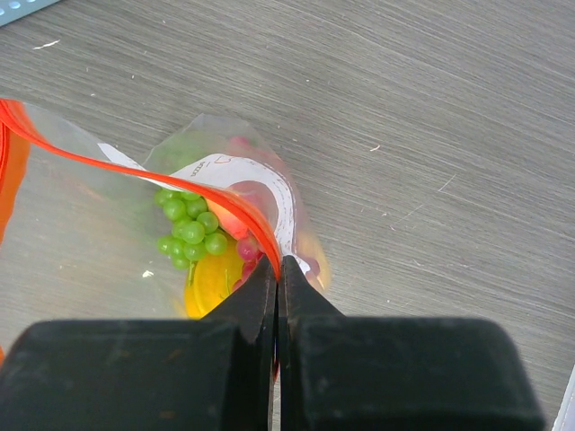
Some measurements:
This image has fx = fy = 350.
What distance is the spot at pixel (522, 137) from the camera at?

40.7 cm

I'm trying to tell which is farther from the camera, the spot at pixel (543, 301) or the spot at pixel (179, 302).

The spot at pixel (543, 301)

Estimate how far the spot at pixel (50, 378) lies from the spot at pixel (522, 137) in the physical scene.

49.3 cm

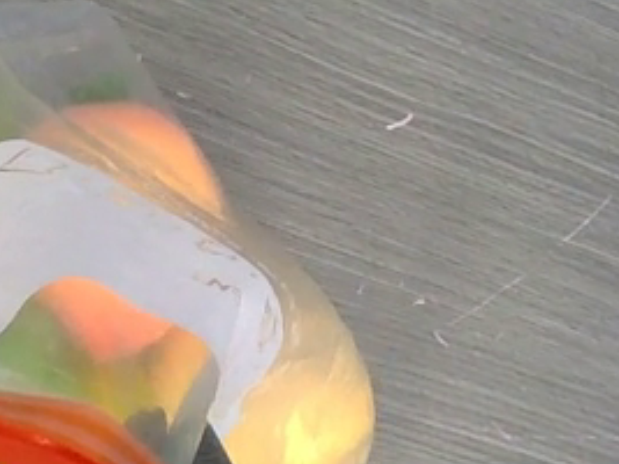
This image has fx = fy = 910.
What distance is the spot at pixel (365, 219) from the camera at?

37.5 cm

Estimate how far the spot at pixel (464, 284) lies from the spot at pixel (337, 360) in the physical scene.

6.4 cm

